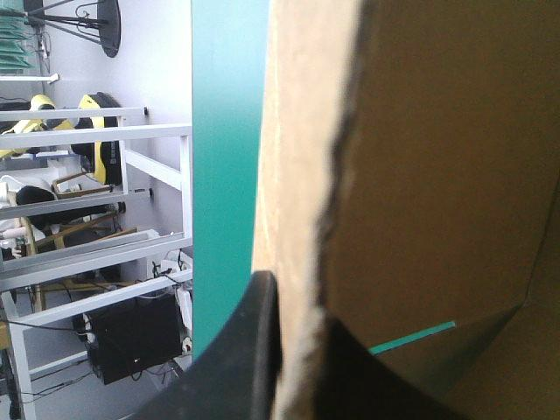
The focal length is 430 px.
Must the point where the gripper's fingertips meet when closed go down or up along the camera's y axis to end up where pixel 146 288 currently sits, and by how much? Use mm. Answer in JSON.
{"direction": "down", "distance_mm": 689}

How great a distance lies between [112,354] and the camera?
311.6 cm

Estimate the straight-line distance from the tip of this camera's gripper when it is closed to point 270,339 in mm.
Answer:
34

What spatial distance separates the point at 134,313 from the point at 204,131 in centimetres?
295.2

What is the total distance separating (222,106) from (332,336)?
1.409 ft

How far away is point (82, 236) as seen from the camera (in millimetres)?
3781

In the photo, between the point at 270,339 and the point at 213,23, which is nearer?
the point at 270,339

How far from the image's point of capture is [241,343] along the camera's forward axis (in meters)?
0.081

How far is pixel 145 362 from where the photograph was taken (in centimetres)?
322.2

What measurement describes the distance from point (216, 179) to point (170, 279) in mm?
2837

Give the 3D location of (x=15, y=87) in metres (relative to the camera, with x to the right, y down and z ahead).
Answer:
(-2.601, -1.001, 4.354)

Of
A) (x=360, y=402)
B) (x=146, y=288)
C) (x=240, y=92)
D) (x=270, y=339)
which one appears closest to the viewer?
(x=360, y=402)

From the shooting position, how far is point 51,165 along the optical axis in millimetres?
3900

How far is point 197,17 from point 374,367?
0.501 meters

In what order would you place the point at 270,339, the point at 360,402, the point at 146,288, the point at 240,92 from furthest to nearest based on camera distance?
1. the point at 146,288
2. the point at 240,92
3. the point at 270,339
4. the point at 360,402

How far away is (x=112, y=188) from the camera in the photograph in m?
3.854

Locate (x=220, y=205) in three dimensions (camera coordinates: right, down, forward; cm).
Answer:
(-6.7, 2.0, 52.3)

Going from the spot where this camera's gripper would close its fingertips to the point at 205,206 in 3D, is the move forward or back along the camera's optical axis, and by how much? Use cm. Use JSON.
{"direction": "forward", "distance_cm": 43.9}

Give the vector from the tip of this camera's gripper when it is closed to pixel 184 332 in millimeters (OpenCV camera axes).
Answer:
(-714, 1084, 3229)

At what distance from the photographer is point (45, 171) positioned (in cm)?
385.2

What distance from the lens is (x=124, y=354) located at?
3152 mm

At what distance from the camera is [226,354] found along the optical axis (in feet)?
0.253

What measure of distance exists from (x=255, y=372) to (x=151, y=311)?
338.2 centimetres

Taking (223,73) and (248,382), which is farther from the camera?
(223,73)

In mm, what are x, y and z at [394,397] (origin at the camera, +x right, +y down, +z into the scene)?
(17, 30, 63)

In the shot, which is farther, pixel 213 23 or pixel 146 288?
pixel 146 288

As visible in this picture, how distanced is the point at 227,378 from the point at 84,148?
4.181 metres
